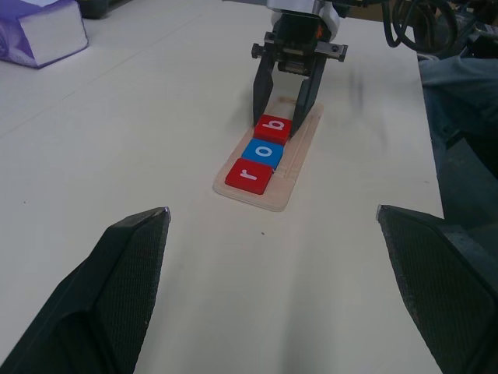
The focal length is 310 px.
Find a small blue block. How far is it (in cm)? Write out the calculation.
Position in the image: (260, 151)
Opposite edges: (247, 146), (280, 158)
Size in pixels = sqrt((280 - 247)**2 + (158 - 146)**2) = 35 px
Physical size ~ 3.2 cm
Distance from the camera = focal length * physical size / size in pixels = 310 * 3.2 / 35 = 28.3 cm
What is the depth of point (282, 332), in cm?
17.5
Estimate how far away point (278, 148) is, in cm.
28.0
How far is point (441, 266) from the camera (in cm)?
7.1
